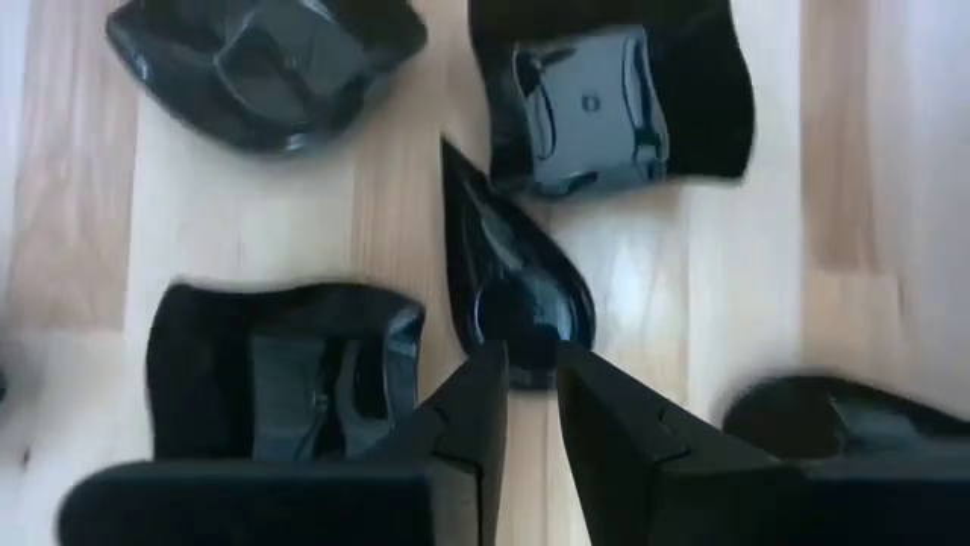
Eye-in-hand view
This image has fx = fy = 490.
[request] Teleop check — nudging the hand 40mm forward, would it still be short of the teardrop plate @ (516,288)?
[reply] Yes
